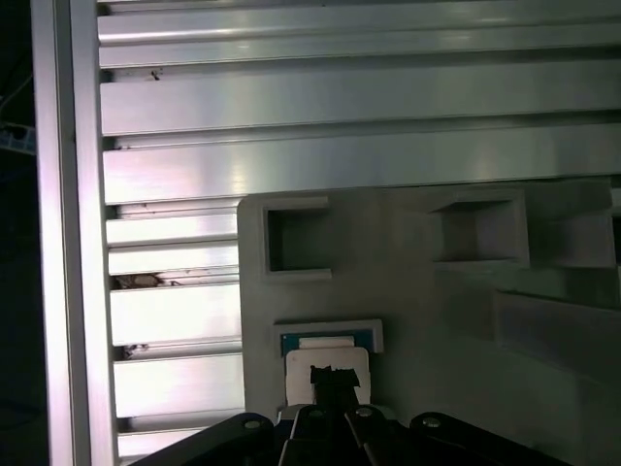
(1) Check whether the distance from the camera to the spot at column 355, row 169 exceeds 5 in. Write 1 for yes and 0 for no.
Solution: 1
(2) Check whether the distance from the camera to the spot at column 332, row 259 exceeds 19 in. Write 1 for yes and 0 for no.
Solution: 0
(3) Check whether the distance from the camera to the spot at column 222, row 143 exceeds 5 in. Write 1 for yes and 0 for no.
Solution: 1
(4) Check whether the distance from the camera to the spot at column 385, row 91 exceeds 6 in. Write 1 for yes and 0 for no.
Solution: 1
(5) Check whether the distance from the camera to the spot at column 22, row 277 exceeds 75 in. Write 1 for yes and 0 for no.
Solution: 0
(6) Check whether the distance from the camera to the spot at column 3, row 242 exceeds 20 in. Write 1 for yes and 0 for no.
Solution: 1
